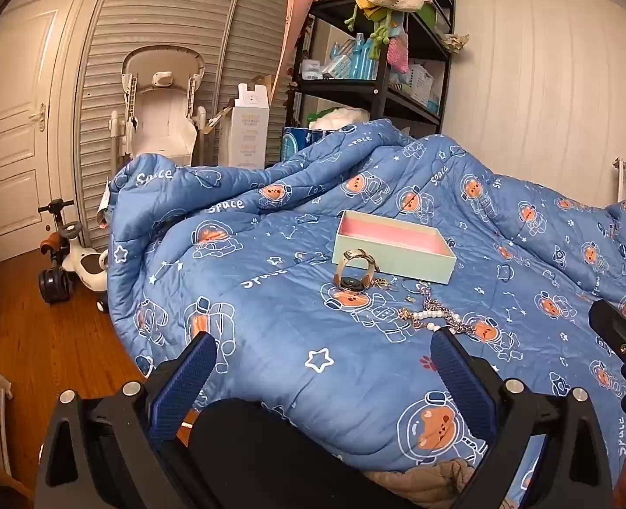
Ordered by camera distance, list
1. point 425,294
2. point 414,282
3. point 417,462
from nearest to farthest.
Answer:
point 417,462, point 425,294, point 414,282

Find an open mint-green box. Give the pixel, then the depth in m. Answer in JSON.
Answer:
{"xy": [393, 248], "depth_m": 0.397}

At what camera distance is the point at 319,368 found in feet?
0.75

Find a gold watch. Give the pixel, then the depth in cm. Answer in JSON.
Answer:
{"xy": [357, 271], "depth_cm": 41.1}

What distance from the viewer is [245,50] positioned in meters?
1.37

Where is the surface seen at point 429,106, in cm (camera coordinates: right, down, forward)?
(65.5, -85.0, 126.4)

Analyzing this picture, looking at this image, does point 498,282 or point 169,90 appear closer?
point 498,282

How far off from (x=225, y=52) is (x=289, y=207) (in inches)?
56.66

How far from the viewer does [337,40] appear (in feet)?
5.61

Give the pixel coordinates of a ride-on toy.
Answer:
[69,266]

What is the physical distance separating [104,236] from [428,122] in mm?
2067

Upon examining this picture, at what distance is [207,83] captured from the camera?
1311mm

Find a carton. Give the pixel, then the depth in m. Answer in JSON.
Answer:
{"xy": [249, 126], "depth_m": 0.728}

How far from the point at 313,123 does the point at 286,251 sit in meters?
0.80

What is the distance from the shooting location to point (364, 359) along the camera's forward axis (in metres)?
0.24

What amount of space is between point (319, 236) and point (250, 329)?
0.28 meters

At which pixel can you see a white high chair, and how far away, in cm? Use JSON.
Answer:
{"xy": [159, 104], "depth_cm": 111.6}

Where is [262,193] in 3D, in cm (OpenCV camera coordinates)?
(-10.6, -12.7, 54.7)

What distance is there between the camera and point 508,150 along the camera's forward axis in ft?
3.74

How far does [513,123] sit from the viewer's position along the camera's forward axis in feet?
3.49

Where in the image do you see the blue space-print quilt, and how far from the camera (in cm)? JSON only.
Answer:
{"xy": [281, 332], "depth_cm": 26.2}

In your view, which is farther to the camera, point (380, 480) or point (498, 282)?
point (498, 282)

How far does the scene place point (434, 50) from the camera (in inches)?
42.99
